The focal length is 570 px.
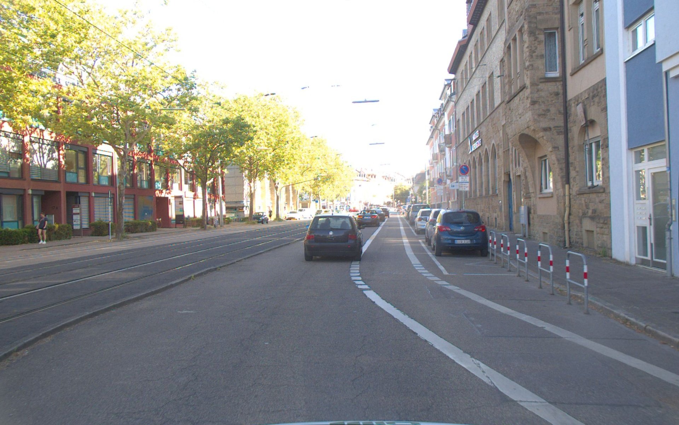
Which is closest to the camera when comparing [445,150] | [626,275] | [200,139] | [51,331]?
[51,331]

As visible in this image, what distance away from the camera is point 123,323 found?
7693 millimetres

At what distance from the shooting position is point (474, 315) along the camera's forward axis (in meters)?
8.28

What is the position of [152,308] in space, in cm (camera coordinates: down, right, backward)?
(148, -299, -888)

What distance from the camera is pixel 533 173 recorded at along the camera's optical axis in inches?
891

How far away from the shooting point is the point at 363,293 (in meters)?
10.3

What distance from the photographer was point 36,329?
7.01 metres

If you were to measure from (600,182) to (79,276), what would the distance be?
1436cm

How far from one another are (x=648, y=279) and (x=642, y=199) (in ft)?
9.94

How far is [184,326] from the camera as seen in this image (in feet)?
24.5

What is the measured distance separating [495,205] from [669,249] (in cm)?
2206

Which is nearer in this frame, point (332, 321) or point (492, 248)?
point (332, 321)

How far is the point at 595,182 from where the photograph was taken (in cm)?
1726

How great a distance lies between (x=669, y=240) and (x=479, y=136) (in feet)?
91.2

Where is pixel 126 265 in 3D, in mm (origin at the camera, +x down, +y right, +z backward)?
(1466, -5957, -15579)

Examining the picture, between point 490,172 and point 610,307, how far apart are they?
87.0 feet

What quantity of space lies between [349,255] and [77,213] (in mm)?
29767

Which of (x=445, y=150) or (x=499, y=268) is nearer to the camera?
(x=499, y=268)

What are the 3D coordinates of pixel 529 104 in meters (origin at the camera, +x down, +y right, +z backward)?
(-3.40, 6.28, -19.47)

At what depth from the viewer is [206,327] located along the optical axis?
7474mm

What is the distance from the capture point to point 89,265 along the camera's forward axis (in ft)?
53.3

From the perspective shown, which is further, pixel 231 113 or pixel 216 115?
pixel 231 113

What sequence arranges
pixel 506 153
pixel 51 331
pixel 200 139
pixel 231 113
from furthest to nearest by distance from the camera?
pixel 231 113
pixel 200 139
pixel 506 153
pixel 51 331
